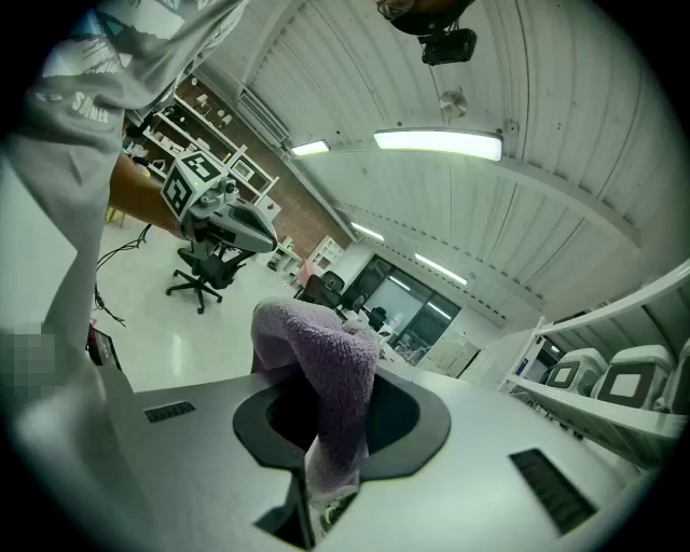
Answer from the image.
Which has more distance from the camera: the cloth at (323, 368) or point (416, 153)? Point (416, 153)
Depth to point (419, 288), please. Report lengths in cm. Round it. 488 cm
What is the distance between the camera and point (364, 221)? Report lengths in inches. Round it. 179 in
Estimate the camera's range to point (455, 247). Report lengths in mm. 2635 mm
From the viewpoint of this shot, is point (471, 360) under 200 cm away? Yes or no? No
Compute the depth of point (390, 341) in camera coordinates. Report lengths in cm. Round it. 477 cm
